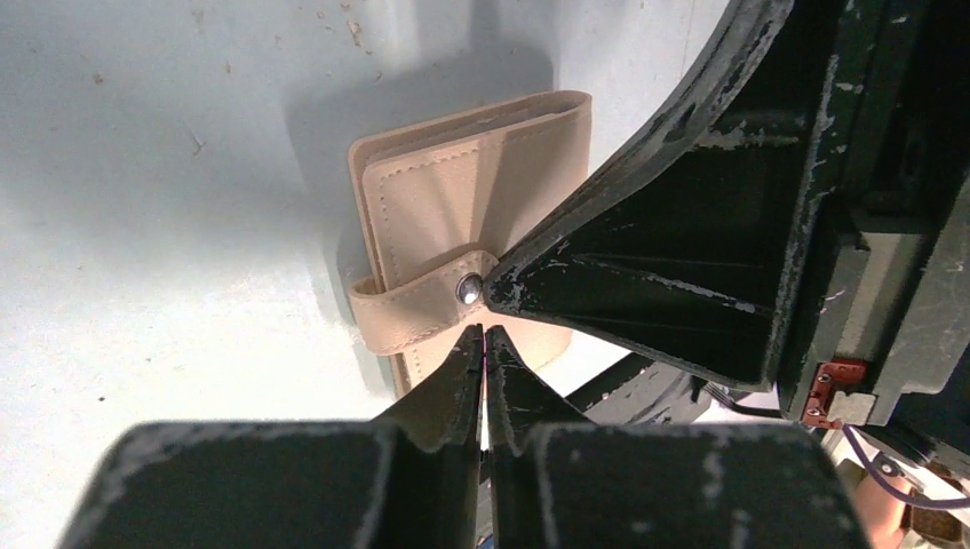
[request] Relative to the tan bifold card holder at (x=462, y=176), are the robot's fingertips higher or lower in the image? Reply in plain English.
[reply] The robot's fingertips are lower in the image.
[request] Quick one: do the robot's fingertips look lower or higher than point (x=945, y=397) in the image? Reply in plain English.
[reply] The robot's fingertips are higher in the image.
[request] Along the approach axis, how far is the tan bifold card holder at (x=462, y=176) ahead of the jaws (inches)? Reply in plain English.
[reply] The approach-axis offset between the TCP and the tan bifold card holder at (x=462, y=176) is 0.9 in.
